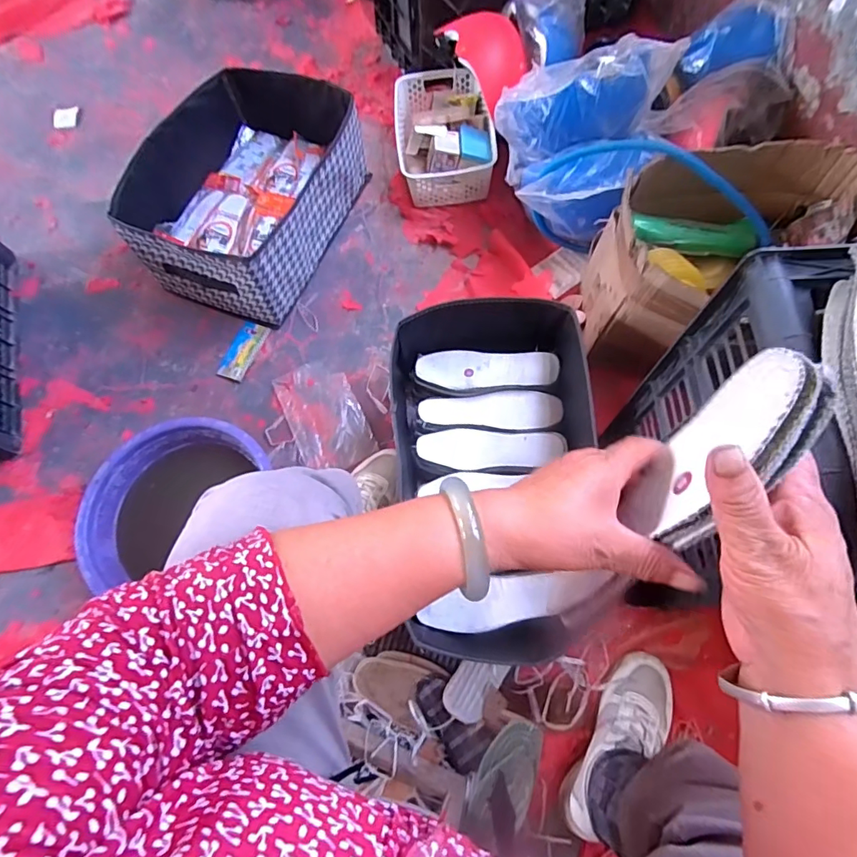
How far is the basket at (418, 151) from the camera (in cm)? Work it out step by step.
Edge pixels: (444, 69), (444, 206)
Real size ≈ 29.4 cm
Size in the image = 206 − 69 = 137 px
Focal length ≈ 490 px
Depth = focal length × real size / size in the image = 490 × 29.4 / 137 = 105.2 cm
